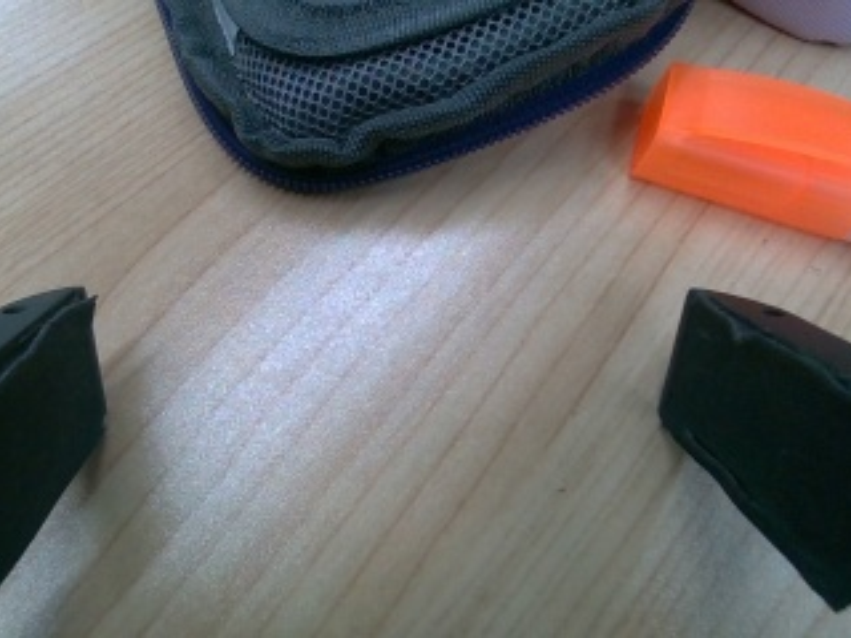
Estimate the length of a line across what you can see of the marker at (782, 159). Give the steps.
Real size: about 2.5 cm
Edges: (765, 220), (804, 85)
Size in pixels = sqrt((804 - 765)^2 + (220 - 85)^2) = 141 px
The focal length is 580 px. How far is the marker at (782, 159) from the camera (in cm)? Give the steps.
Distance from the camera = focal length * real size / size in pixels = 580 * 2.5 / 141 = 10.3 cm
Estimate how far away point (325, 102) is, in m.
0.104
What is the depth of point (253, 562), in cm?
8.8
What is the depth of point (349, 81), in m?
0.103
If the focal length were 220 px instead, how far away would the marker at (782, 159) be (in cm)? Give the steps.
Distance from the camera = focal length * real size / size in pixels = 220 * 2.5 / 141 = 3.9 cm
